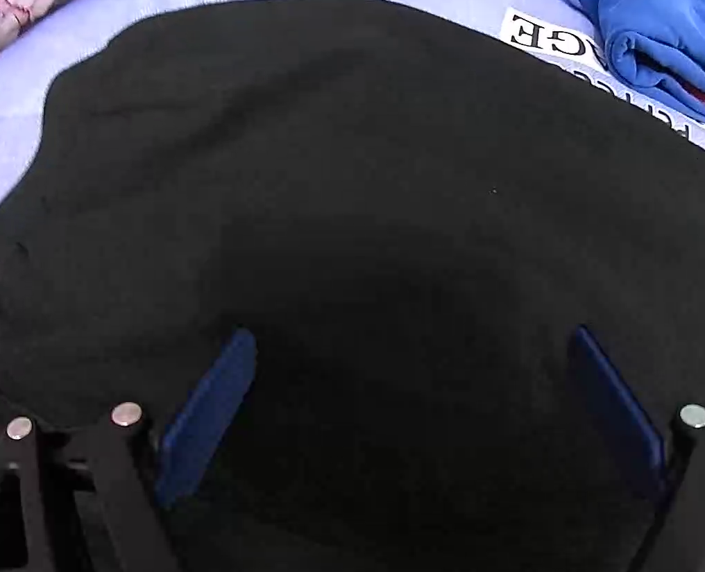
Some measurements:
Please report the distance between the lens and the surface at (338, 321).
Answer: about 13.3 centimeters
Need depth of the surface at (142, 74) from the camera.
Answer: about 13.7 centimeters
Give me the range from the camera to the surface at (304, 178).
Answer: about 14.3 centimeters
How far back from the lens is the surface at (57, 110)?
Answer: about 13.0 centimeters
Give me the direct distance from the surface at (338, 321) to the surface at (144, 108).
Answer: about 10.3 centimeters
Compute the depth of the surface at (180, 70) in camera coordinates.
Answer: about 13.6 centimeters
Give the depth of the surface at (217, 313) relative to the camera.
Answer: about 12.8 centimeters
